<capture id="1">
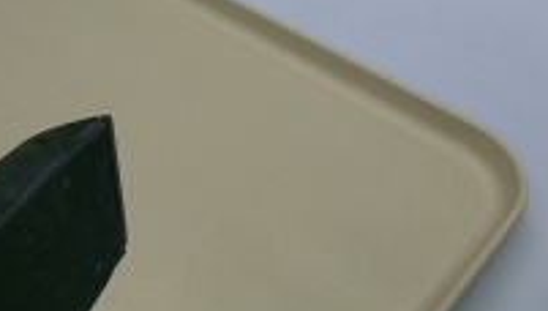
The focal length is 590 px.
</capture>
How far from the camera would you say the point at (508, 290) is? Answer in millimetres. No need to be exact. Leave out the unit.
188
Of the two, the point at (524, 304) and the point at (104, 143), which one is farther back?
point at (524, 304)
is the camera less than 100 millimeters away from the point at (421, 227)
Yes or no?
No
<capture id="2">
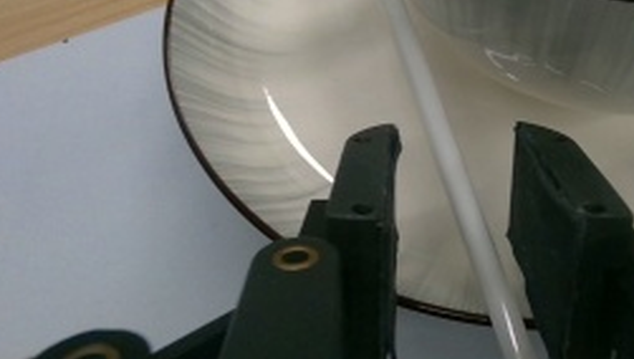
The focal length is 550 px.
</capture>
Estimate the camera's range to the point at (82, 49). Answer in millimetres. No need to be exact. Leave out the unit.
193
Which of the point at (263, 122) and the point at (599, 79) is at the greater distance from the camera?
point at (263, 122)
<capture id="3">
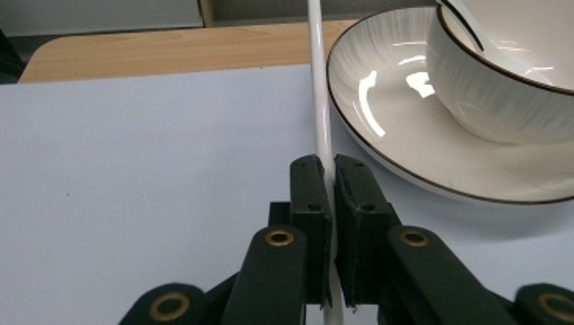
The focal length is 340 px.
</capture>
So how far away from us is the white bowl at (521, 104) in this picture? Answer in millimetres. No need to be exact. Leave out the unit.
155
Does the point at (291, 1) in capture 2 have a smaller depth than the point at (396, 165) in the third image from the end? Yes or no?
Yes
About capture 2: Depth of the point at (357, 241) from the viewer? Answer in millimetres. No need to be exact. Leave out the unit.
73
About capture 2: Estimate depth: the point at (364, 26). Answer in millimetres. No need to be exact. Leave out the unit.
164
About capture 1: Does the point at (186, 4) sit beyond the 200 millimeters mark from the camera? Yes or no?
Yes
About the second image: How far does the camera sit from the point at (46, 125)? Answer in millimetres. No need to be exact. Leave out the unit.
180
